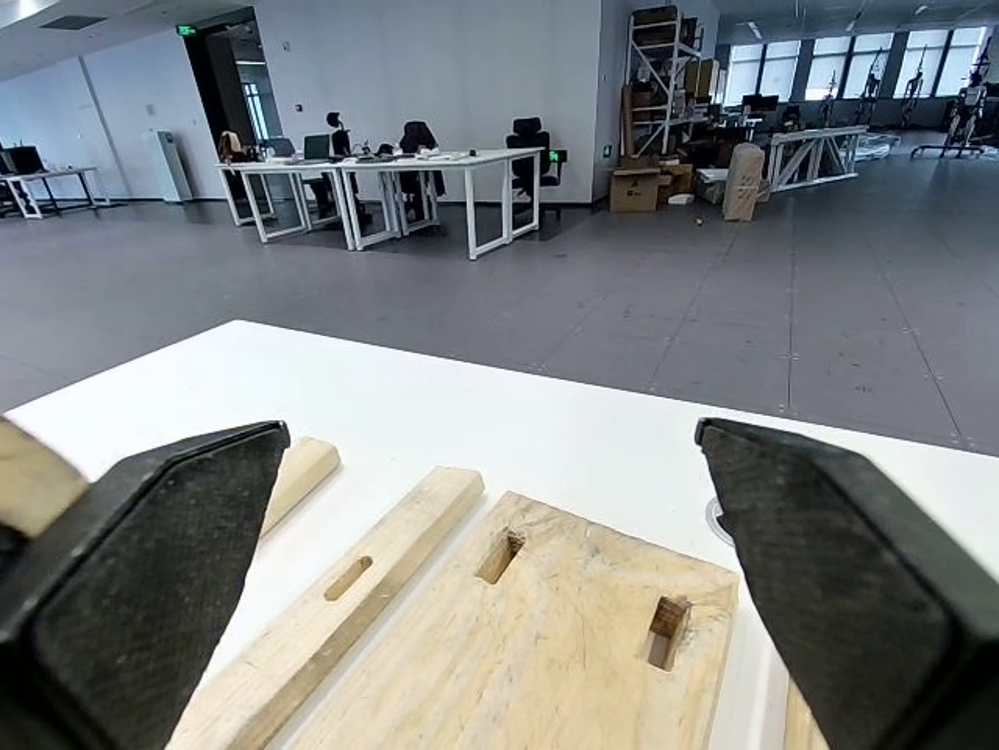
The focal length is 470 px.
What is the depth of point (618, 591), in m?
0.236
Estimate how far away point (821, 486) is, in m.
0.063
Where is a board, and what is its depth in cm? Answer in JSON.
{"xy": [244, 707], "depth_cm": 20.2}
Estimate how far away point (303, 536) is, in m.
0.316
